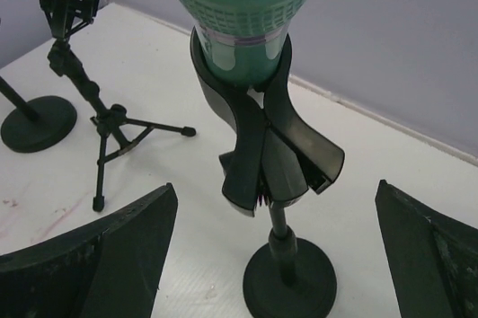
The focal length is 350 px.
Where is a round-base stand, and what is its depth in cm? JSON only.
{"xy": [288, 309], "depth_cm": 39.0}
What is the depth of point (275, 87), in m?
0.153
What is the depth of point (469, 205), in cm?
47.0
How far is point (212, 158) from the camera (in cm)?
53.4
